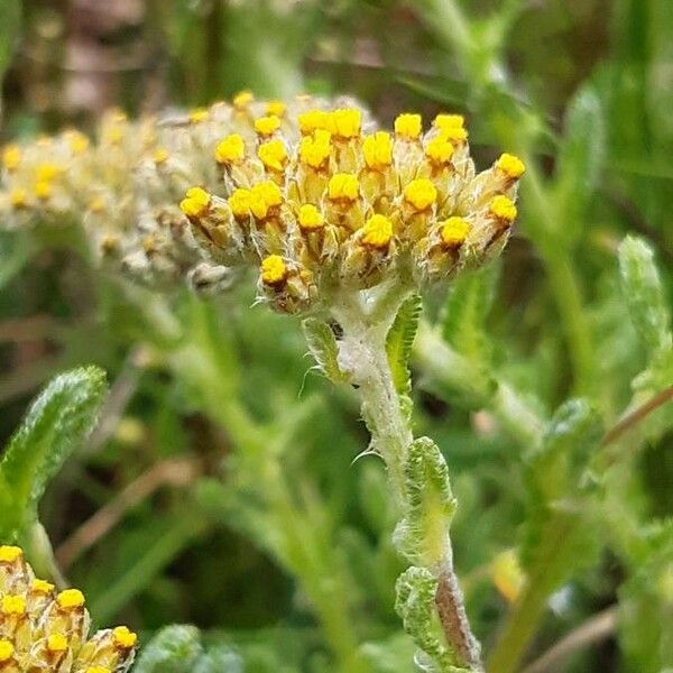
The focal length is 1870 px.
Compared with the point at (x=374, y=503), is the hairy stem at (x=398, y=442) closer to the camera? Answer yes or no.
Answer:
Yes
So how far is the flat-topped inflorescence at (x=352, y=205) from the fuzzy leaf at (x=425, y=505)? (Unit: cm) A rough figure will do.
Answer:
Approximately 2 centimetres
what is distance of the flat-topped inflorescence at (x=352, y=205) to the camera
(Unit: cm) A rough figure will do.
Answer:
Approximately 14 centimetres
How far is it from the hairy stem at (x=398, y=442) over to the point at (x=47, y=417)? (Unit: cm) A rough figure will do.
Answer:
Approximately 3 centimetres
Does the fuzzy leaf at (x=425, y=505) sit beyond the 30 centimetres mark from the camera? Answer yes or no.
Answer:
No
Find the real distance, not the image one, between the point at (x=451, y=126) and the point at (x=71, y=380). (Unit: cm) A rough figure will do.
Answer:
Approximately 4 centimetres
Let me know the depth of the point at (x=47, y=417). (Unit: cm) A rough figure will do.
Answer:
Approximately 15 centimetres
How far back from the lens is the point at (x=451, y=126)? (Unit: cm) A rough figure will do.
Answer:
Approximately 14 centimetres
